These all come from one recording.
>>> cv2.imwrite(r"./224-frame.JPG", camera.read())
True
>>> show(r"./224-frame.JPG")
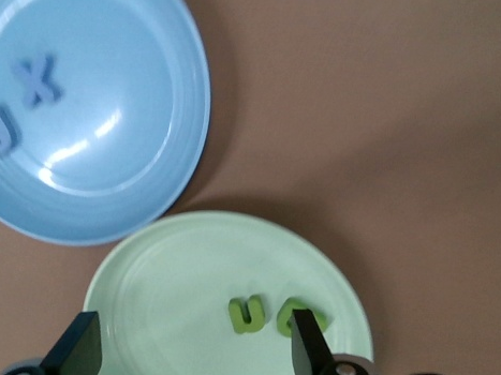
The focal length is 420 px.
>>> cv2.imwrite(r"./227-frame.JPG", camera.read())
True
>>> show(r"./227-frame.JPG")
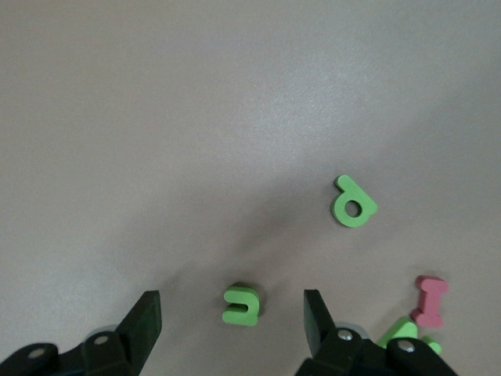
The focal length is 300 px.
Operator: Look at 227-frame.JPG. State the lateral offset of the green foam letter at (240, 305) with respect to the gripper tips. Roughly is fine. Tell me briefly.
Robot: 3 millimetres to the right, approximately.
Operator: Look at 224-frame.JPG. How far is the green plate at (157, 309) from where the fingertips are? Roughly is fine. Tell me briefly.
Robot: Around 152 millimetres, I'd say.
